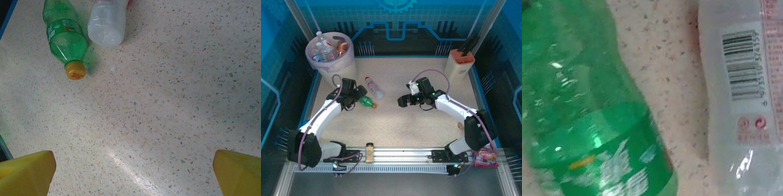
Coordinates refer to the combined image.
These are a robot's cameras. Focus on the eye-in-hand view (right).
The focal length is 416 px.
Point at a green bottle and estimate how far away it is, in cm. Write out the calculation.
Location: (590, 150)
Endpoints: (536, 173), (651, 120)
Size in the image = sqrt((651 - 536)**2 + (173 - 120)**2) = 127 px
Actual size ~ 5.4 cm
Depth = focal length * actual size / size in the image = 416 * 5.4 / 127 = 17.7 cm
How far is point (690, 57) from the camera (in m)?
0.252
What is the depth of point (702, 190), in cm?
25.8
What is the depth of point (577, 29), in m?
0.169
